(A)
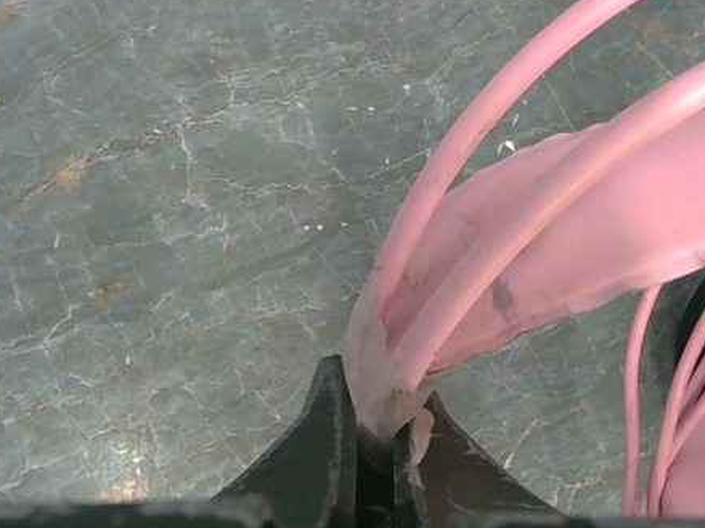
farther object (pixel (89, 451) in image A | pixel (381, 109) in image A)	pixel (381, 109) in image A
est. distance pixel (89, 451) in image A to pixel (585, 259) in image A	308 millimeters
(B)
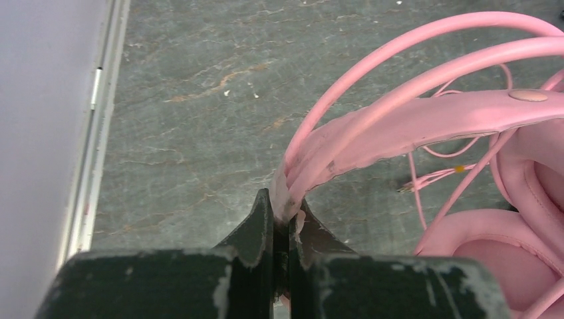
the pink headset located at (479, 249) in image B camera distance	193 millimeters
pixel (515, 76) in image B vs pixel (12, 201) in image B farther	pixel (515, 76) in image B
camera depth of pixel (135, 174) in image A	379 millimeters
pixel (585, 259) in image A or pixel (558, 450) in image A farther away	pixel (558, 450) in image A
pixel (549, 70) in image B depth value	443 millimeters
